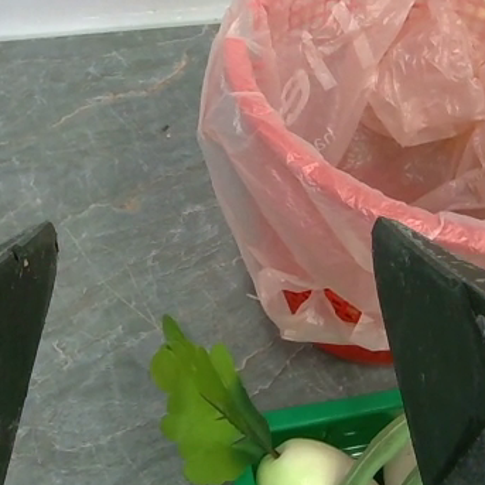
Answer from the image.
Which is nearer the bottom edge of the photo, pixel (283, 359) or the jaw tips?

pixel (283, 359)

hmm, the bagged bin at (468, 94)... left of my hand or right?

right

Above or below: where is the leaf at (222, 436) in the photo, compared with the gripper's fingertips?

below

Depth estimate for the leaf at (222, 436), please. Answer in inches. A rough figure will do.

11 inches

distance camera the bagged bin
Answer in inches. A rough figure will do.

14 inches

